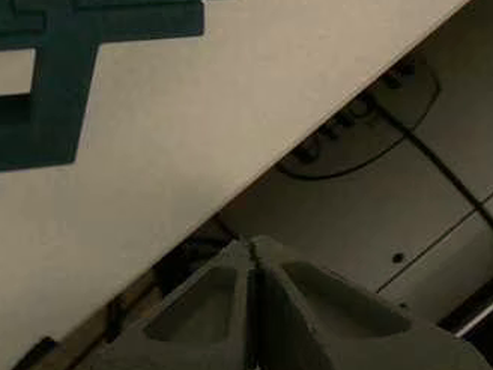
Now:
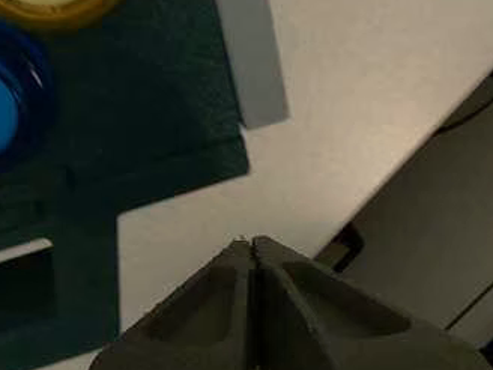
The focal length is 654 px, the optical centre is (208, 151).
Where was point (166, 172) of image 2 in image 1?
[143, 15]
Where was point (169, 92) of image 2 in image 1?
out of view
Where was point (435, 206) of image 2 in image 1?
[325, 231]
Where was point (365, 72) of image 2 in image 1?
[289, 47]
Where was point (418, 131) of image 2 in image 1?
[323, 109]
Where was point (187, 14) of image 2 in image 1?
out of view
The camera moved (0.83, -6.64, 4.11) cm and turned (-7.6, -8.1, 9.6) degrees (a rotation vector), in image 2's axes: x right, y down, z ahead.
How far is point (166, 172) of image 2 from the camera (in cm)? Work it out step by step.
Match in image 1: (143, 15)
Lens distortion: small
Corrected for the turn = (143, 15) rotated by (7.6, 8.1, -9.6) degrees = (205, -72)
Parallax in y = -72 - 172 = -244 px
Pixels from centre = -72 - 151 = -223 px
Depth = (focal length * move down - pixels from centre * move ahead) / parallax = (654 * (-6.64) - (-223) * 4.11) / (-244) = (-4342.56 - (-916.53)) / (-244) = -3426.03 / (-244) = 14.0 cm
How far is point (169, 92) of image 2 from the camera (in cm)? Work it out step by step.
Match in image 1: out of view, so can't triangulate
Depth by eye: about 13.3 cm
